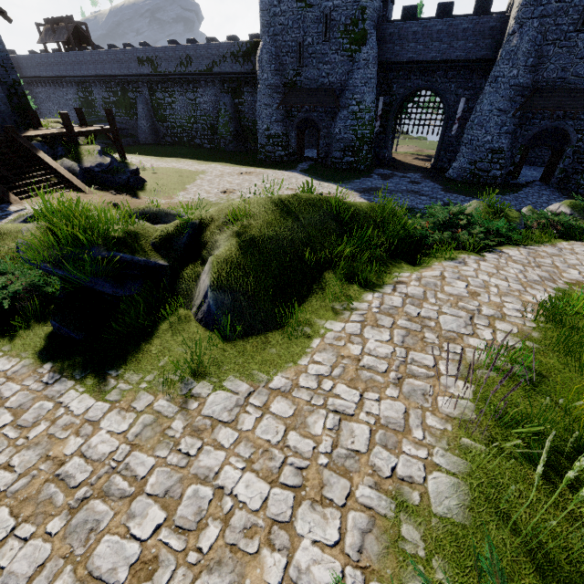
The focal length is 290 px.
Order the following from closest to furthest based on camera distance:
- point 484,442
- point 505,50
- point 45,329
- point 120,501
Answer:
point 120,501 < point 484,442 < point 45,329 < point 505,50

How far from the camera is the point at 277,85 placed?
27.8 metres

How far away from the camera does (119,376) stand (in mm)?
4461

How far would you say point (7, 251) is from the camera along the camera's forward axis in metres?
7.36

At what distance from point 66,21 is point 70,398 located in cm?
5605

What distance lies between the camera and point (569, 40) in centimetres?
1939

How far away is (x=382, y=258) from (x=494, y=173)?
78.3 feet

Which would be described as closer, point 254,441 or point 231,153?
point 254,441

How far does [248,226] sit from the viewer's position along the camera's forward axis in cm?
625

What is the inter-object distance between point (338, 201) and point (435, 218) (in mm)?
3056

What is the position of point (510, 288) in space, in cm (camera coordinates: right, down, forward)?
(448, -7, 598)

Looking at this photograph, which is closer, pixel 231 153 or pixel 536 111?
pixel 536 111

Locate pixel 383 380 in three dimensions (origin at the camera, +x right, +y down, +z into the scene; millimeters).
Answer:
(1276, 1225, 4062)

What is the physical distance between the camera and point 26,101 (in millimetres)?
19766

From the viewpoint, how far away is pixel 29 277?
618cm

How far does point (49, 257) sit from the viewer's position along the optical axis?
528cm

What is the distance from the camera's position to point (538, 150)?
94.5ft

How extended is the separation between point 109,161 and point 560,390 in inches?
889

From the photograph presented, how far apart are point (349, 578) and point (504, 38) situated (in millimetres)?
32973

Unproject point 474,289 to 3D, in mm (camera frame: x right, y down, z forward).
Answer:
(3630, -45, 5793)

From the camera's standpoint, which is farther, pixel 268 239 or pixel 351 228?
pixel 351 228

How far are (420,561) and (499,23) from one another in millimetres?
33343

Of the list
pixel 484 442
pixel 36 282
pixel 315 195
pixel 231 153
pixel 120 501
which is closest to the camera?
pixel 120 501
